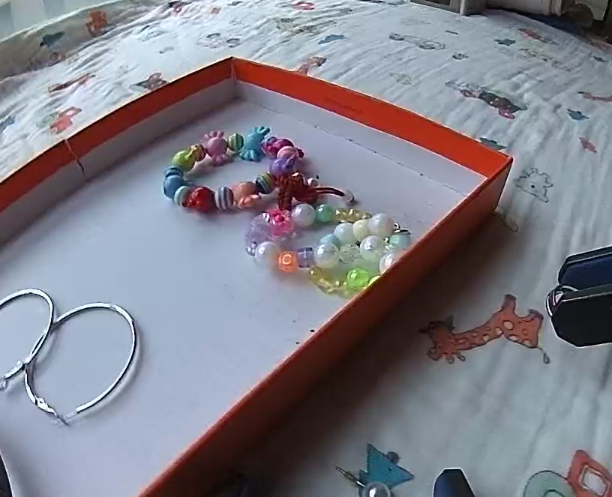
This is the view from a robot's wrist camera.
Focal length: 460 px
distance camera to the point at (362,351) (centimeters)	15.4
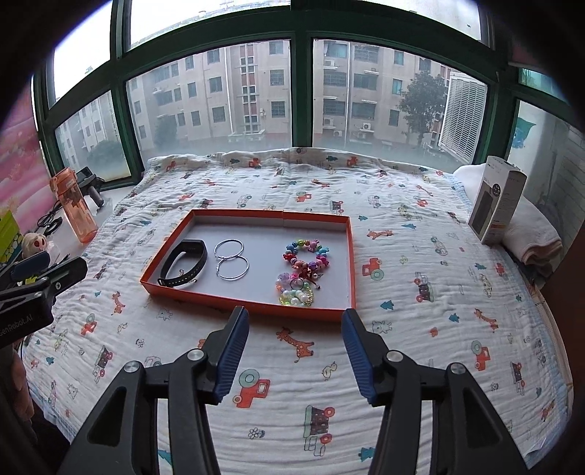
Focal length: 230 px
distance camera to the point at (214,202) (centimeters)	48.4
